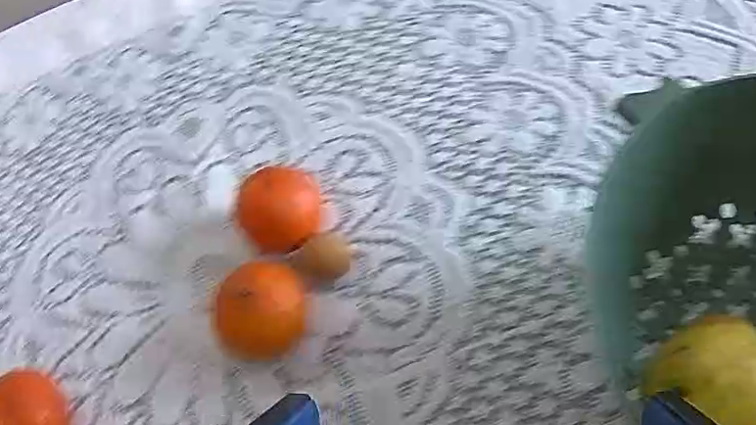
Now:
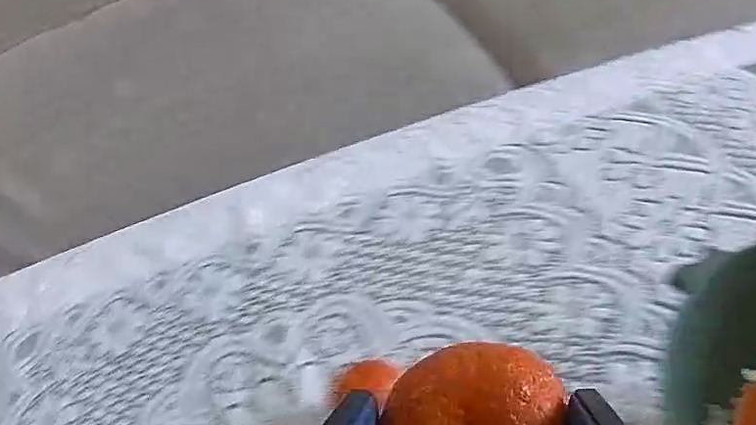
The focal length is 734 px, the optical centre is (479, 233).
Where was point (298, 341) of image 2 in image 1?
[211, 136]
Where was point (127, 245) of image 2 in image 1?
[48, 31]
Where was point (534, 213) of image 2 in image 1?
[482, 7]
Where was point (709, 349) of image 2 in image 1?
[656, 188]
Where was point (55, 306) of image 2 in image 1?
out of view
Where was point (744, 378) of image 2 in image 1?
[694, 226]
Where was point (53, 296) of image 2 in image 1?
out of view
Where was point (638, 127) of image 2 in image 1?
out of view
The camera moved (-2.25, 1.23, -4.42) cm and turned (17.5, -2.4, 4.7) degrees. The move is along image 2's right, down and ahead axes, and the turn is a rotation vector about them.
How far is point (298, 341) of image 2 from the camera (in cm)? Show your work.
Same point in image 1: (211, 136)
Lens distortion: too large to triangulate
Depth by eye ≈ 44.8 cm
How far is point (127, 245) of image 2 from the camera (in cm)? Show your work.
Same point in image 1: (48, 31)
Lens distortion: too large to triangulate
Depth by eye ≈ 54.7 cm
